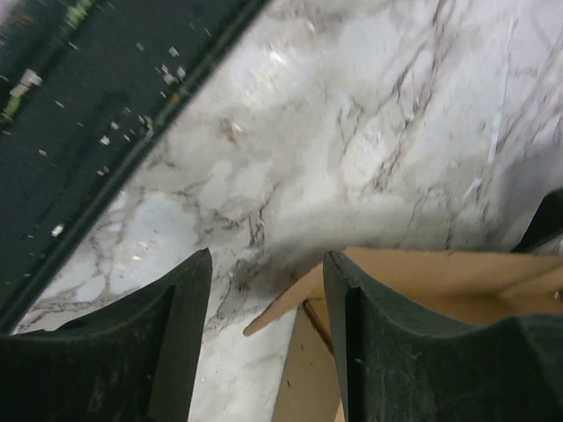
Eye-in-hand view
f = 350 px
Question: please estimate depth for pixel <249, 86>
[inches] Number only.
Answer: 6.6

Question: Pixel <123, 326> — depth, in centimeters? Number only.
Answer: 6.9

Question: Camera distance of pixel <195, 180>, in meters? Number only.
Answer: 0.173

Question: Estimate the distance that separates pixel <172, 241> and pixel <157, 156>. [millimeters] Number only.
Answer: 45

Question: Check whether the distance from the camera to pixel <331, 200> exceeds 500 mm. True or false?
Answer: False.

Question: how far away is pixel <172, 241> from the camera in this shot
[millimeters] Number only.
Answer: 179

